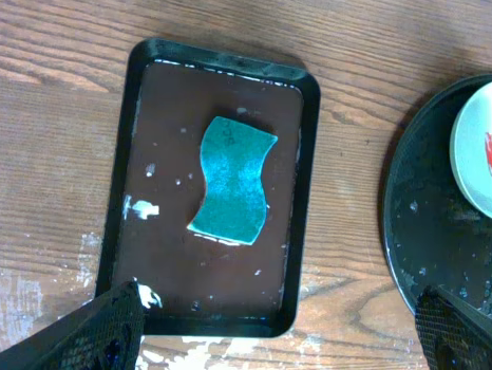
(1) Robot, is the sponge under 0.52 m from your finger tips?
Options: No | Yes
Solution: Yes
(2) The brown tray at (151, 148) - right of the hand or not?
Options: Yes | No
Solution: No
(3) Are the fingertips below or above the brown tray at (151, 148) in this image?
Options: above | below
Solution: below
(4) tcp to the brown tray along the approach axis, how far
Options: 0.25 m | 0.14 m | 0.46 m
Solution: 0.25 m
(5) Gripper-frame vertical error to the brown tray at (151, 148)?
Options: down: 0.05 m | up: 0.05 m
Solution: down: 0.05 m
